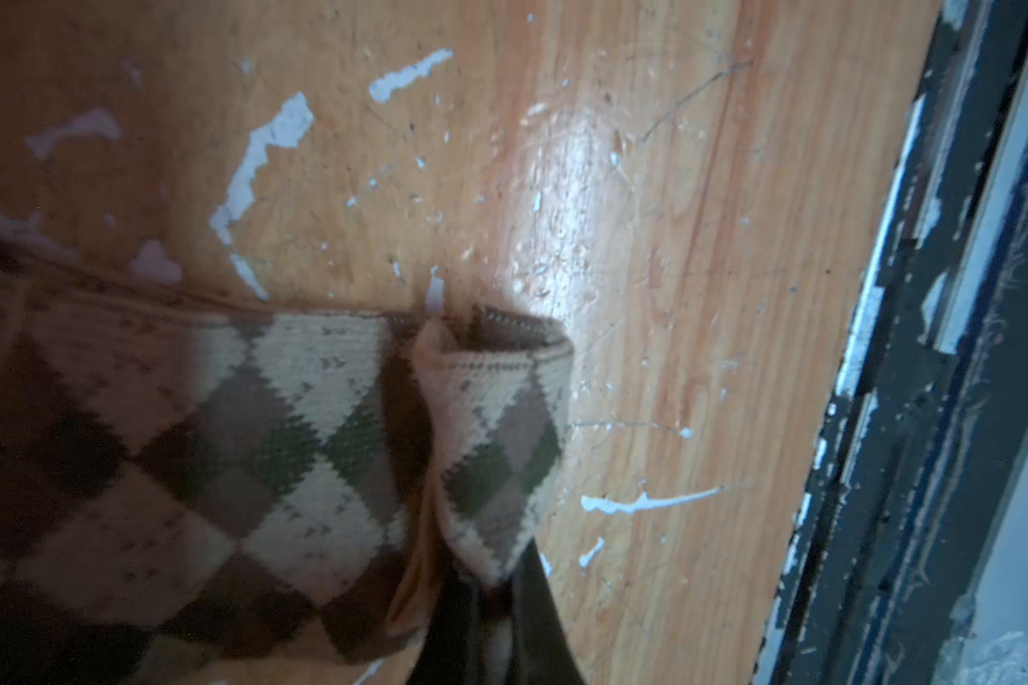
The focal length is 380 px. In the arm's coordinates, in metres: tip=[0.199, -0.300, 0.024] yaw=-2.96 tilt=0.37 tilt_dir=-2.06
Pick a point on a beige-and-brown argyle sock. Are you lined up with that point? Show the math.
Beige-and-brown argyle sock: at (286, 452)
Going straight down, the gripper lands at: (474, 519)
Offset right in the image ~ -0.041 m
Offset up in the image ~ 0.030 m
Image right, in the arm's axes = (cos(yaw), sin(yaw)) = (cos(-2.96), sin(-2.96)) = (-0.984, -0.181)
Image up, in the arm's axes = (-sin(yaw), cos(yaw)) = (0.181, -0.984)
Move = offset right * image right + offset up * image up = -0.041 * (-0.984, -0.181) + 0.030 * (0.181, -0.984) = (0.046, -0.022) m
New position = tip + move = (0.199, -0.300) + (0.046, -0.022) = (0.245, -0.322) m
Distance to move = sqrt(0.046**2 + (-0.022)**2) = 0.051 m
Lined up (within 0.02 m)? 0.051 >= 0.02, so no
